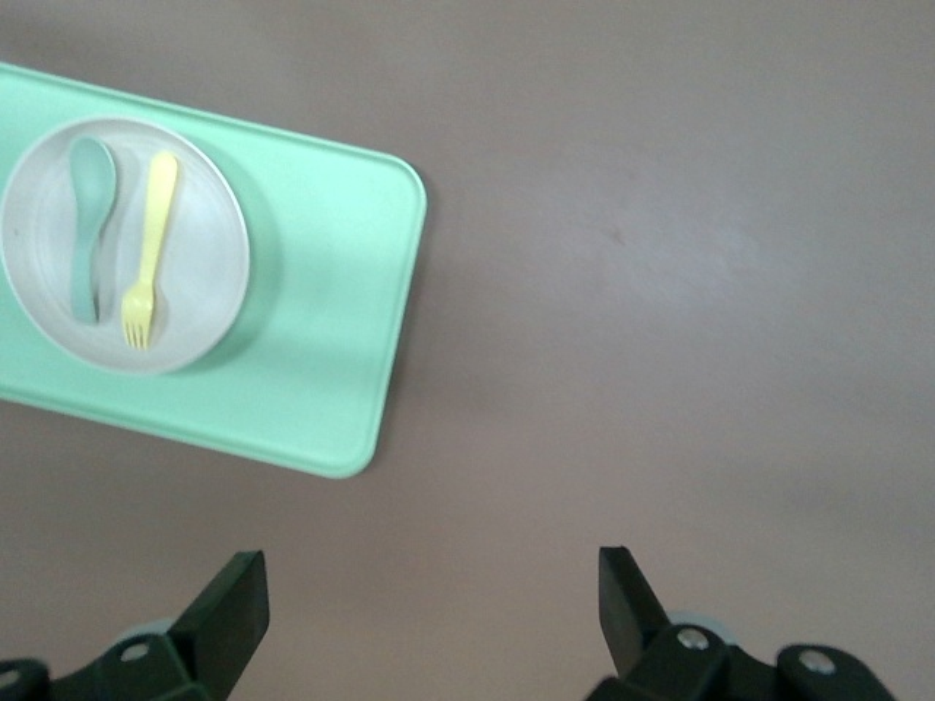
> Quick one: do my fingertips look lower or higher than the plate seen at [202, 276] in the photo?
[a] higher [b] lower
[b]
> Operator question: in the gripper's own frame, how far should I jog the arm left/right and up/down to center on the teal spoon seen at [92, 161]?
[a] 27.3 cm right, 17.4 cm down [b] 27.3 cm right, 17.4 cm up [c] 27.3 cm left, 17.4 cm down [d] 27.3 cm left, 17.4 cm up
[d]
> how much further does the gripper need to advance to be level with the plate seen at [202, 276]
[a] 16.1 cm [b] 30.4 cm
[b]
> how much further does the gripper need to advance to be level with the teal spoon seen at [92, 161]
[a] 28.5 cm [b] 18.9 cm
[a]
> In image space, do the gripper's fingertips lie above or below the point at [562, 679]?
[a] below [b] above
[b]
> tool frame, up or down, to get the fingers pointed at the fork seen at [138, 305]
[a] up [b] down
[a]
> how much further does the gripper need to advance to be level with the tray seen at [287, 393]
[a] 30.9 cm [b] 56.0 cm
[a]
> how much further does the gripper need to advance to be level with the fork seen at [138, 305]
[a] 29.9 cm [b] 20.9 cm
[a]
